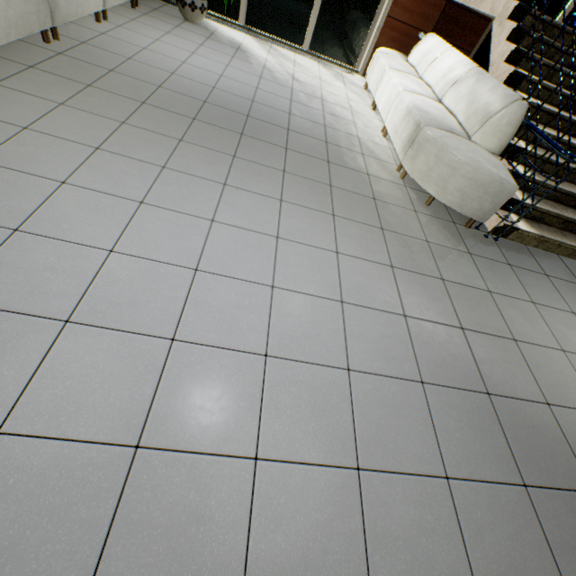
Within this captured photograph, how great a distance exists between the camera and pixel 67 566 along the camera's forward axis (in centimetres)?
94

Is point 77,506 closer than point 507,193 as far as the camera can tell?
Yes

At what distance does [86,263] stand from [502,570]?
8.40ft

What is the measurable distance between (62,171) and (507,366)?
346 cm

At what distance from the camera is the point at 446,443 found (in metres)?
1.60

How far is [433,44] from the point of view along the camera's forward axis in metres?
4.79

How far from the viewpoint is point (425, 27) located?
5.71 metres

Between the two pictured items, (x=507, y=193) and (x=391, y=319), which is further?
(x=507, y=193)

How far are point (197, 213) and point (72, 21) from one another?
3789 mm

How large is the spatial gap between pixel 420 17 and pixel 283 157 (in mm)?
5351

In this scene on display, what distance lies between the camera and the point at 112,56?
11.0 ft

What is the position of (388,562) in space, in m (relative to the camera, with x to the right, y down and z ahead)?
(0.42, 1.14, 1.20)

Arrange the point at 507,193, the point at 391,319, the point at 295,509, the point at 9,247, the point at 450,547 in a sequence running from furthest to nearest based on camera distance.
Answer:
1. the point at 507,193
2. the point at 391,319
3. the point at 9,247
4. the point at 450,547
5. the point at 295,509

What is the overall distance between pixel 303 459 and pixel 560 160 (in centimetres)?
466

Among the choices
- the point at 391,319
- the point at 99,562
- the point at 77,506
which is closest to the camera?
the point at 99,562

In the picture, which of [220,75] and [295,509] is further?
[220,75]

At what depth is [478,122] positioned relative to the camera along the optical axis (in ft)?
10.7

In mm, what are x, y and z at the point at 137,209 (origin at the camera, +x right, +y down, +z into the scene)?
(-1045, -546, 1997)

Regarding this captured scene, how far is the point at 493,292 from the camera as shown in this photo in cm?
264

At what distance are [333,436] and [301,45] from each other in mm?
7557

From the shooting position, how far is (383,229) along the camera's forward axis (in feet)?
9.06

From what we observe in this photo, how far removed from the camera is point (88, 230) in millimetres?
1771

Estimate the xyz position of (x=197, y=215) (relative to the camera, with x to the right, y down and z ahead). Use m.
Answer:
(-0.67, -0.54, 2.13)
